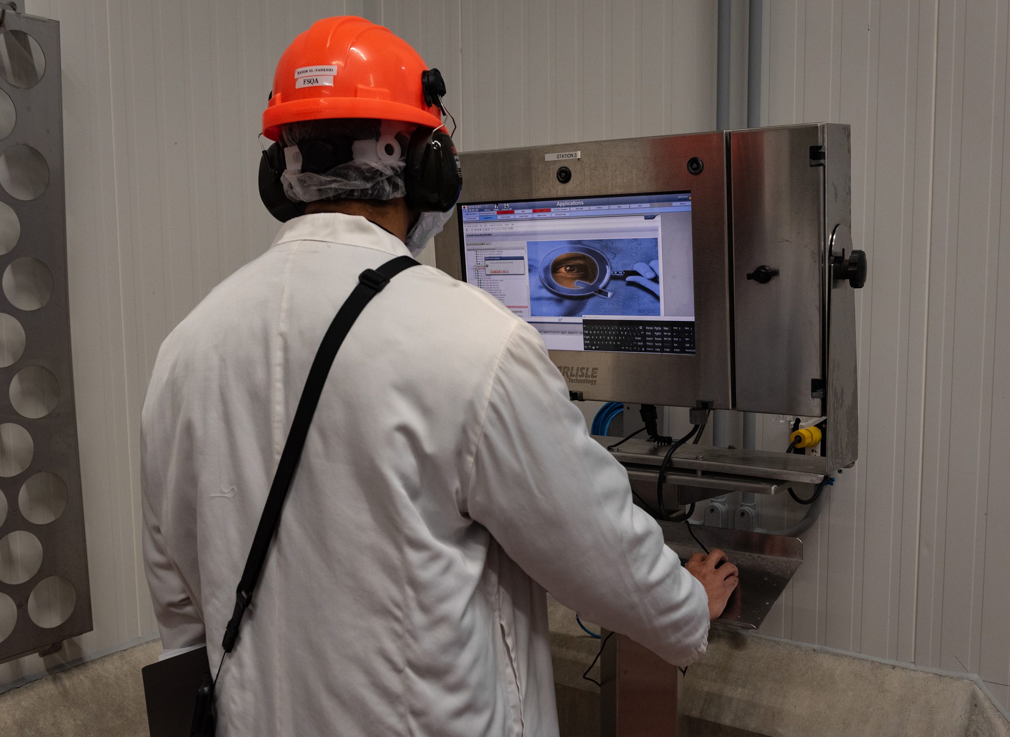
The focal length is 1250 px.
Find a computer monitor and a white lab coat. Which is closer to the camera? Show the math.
Computer monitor: pixel (607, 261), depth ~ 247.4 cm
White lab coat: pixel (388, 504), depth ~ 151.1 cm
Depths: 151.1 < 247.4
Answer: white lab coat
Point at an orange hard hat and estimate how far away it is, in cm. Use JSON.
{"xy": [349, 78], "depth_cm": 164.8}
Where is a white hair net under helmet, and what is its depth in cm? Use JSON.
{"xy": [360, 170], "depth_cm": 164.3}
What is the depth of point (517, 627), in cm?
168.8
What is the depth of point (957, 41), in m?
2.56
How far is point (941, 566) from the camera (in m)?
2.69
